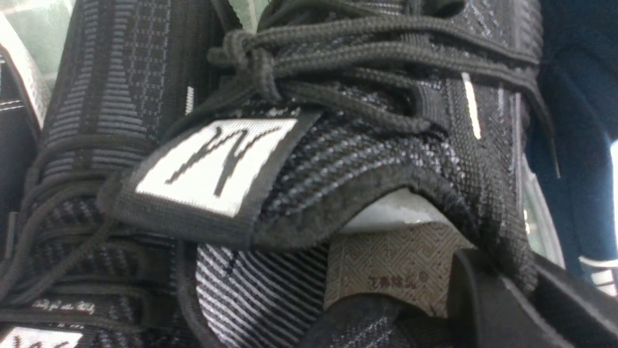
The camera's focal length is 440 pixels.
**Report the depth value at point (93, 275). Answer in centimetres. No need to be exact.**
15 centimetres

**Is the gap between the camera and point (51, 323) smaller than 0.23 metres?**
yes

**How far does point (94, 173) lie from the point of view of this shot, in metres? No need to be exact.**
0.17 metres

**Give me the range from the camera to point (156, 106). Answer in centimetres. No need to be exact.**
18 centimetres

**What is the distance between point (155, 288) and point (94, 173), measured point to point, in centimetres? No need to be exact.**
5 centimetres

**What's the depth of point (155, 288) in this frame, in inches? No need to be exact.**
6 inches

